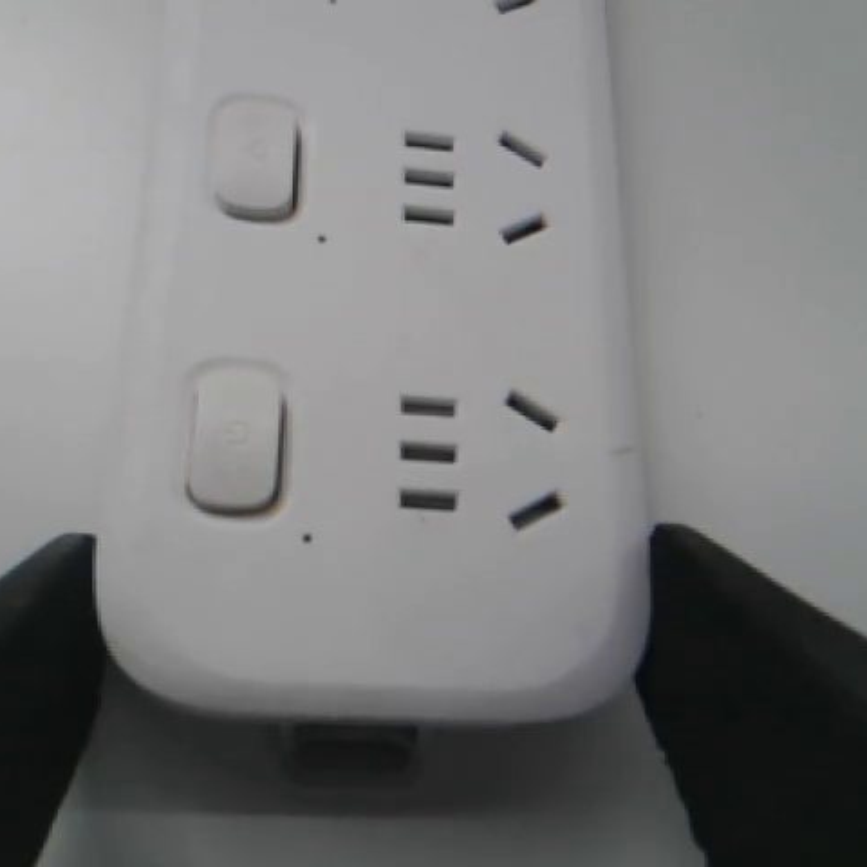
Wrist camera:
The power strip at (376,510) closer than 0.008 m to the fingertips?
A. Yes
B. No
B

